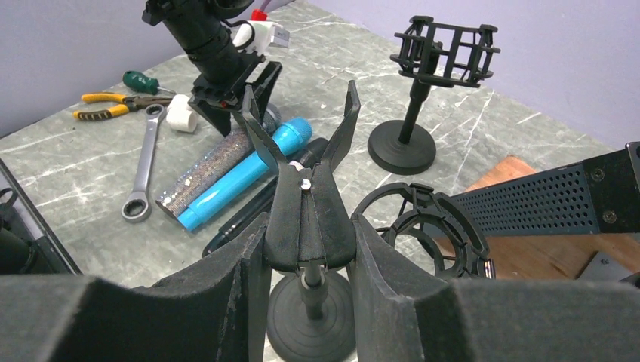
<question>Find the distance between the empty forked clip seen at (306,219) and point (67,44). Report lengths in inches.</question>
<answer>Approx. 25.9 in</answer>
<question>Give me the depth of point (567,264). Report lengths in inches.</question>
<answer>Approx. 16.2 in</answer>
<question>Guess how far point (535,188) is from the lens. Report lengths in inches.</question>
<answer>Approx. 8.9 in</answer>
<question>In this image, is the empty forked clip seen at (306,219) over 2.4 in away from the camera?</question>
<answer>Yes</answer>
